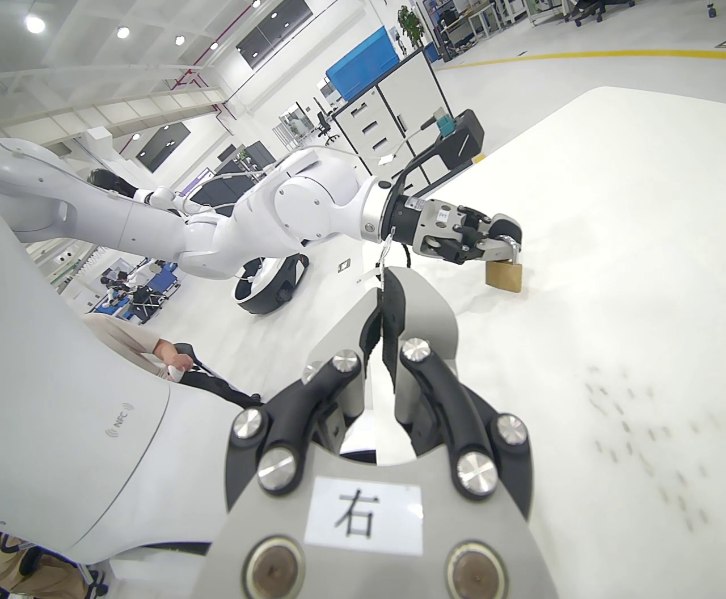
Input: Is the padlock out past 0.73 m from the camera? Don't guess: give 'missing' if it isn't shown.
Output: no
